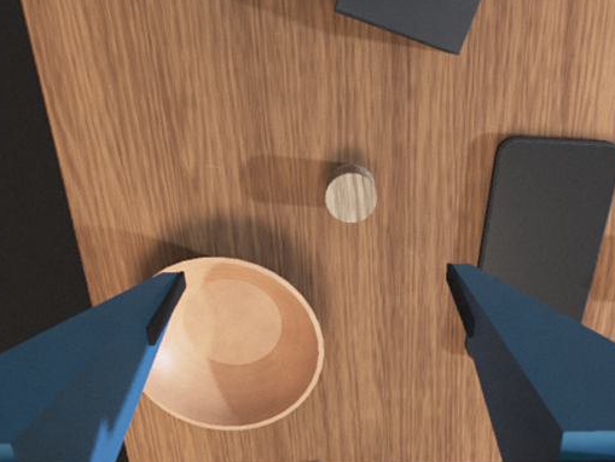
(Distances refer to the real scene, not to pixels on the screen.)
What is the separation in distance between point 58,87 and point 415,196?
0.22 meters

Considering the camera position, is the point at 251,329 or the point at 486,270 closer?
the point at 486,270

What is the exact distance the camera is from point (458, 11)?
0.25 m

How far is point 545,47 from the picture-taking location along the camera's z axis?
0.28 metres

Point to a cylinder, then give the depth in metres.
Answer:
[350, 192], 0.291 metres

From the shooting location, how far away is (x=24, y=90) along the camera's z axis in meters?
0.85

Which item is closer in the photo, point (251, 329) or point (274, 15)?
point (274, 15)

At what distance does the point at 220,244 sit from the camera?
13.09 inches

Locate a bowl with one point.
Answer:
[236,347]

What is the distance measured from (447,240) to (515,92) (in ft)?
0.32

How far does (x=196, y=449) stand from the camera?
394 millimetres

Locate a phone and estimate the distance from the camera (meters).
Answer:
(549, 217), 0.304 meters

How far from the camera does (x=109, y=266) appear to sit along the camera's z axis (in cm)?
34.3

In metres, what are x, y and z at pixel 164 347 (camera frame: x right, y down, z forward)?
(-0.093, 0.077, 0.347)

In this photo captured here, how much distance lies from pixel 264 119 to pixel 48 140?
0.74m

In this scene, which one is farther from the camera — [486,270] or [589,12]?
[486,270]

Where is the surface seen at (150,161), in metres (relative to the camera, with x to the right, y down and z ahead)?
(-0.094, -0.042, 0.316)

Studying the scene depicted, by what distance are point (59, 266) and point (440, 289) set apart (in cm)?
79.3

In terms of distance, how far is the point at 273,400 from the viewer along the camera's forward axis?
344 mm

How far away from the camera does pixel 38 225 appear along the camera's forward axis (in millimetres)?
873
